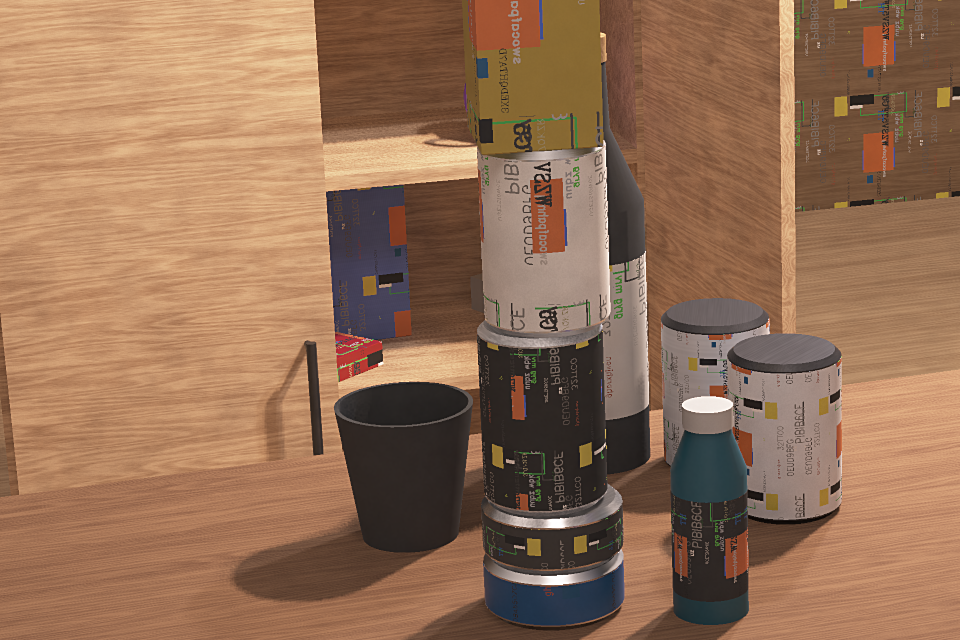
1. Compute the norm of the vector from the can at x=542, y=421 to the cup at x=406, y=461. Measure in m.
It's about 0.16m.
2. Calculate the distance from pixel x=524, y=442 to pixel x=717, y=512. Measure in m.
Just about 0.12m.
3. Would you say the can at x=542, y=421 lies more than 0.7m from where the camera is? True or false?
True
